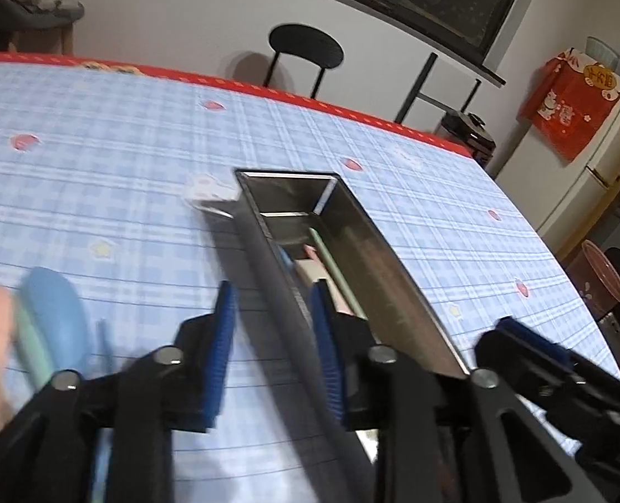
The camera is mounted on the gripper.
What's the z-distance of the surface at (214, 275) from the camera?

The range from the camera to the surface at (214, 275) is 8.5 inches.

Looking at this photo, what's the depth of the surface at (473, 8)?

Looking through the camera, the surface at (473, 8) is about 48.6 inches away.

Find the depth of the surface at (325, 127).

The distance between the lens and the surface at (325, 127) is 17.7 inches.

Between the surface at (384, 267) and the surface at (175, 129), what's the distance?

The actual distance between the surface at (384, 267) and the surface at (175, 129) is close to 9.4 inches.

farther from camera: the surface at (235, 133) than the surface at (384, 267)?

yep

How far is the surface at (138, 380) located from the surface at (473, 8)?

The surface at (138, 380) and the surface at (473, 8) sit about 74.6 inches from each other.

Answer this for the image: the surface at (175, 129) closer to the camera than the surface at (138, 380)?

nope

